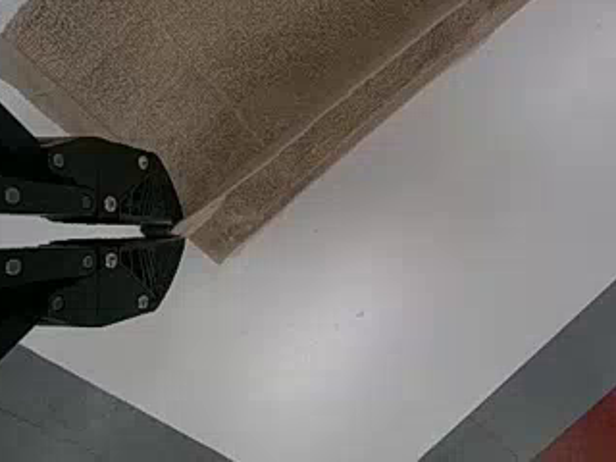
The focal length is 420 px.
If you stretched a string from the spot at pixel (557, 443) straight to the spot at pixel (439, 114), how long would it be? 195.8cm
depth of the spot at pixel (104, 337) 28.2cm
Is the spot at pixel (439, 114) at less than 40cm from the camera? Yep
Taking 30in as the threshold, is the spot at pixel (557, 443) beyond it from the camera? Yep
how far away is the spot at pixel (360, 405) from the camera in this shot 34.4cm
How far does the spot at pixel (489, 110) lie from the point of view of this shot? 28.6cm
